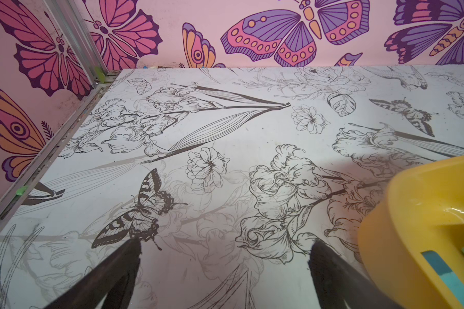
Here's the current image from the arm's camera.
Q1. how far ahead along the gripper direction is the yellow tray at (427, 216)
Tell me briefly.
A1. 6.6 centimetres or so.

Q2. Does aligning the hand with the yellow tray involve moving right? Answer yes or no.
A2. Yes

